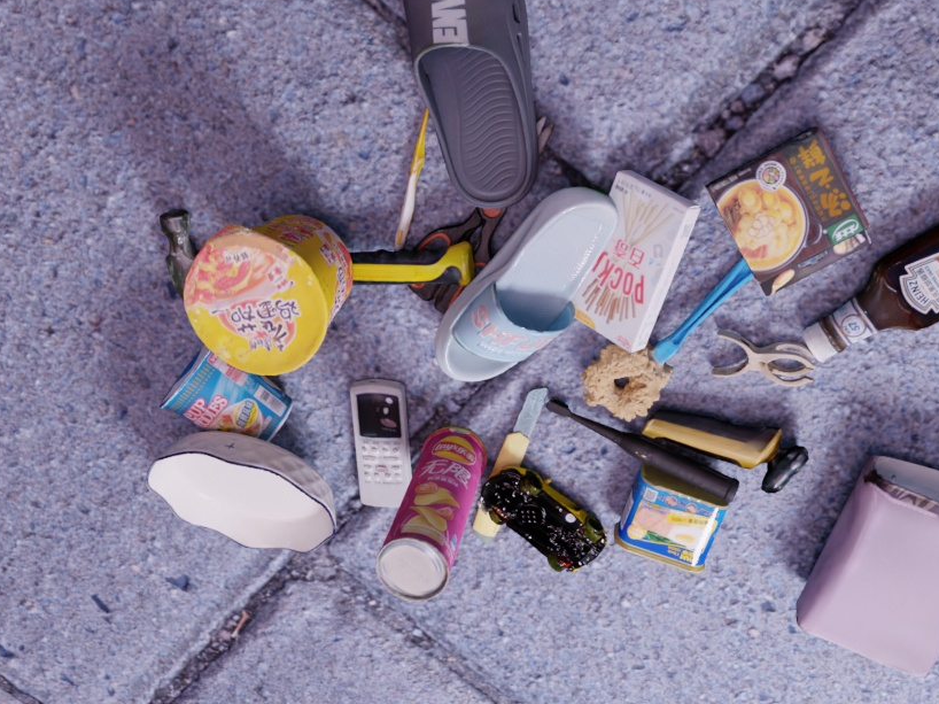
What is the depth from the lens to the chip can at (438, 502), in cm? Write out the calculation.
Edges: (465, 428), (401, 597)
Real size across the view ≈ 18.0 cm
Size in the image = sqrt((465 - 401)^2 + (597 - 428)^2) = 181 px
Focal length ≈ 1050 px
Depth = focal length * real size / size in the image = 1050 * 18.0 / 181 = 104.4 cm
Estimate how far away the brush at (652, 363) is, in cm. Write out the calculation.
Edges: (742, 259), (618, 418)
Real size across the view ≈ 20.0 cm
Size in the image = sqrt((742 - 618)^2 + (418 - 259)^2) = 202 px
Depth = focal length * real size / size in the image = 1050 * 20.0 / 202 = 104.0 cm
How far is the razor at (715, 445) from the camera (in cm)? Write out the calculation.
Edges: (657, 410), (795, 475)
Real size across the view ≈ 15.5 cm
Size in the image = sqrt((795 - 657)^2 + (475 - 410)^2) = 153 px
Depth = focal length * real size / size in the image = 1050 * 15.5 / 153 = 106.4 cm
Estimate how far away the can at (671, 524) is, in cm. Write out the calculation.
Edges: (626, 503), (713, 539)
Real size across the view ≈ 9.9 cm
Size in the image = sqrt((713 - 626)^2 + (539 - 503)^2) = 94 px
Depth = focal length * real size / size in the image = 1050 * 9.9 / 94 = 110.6 cm
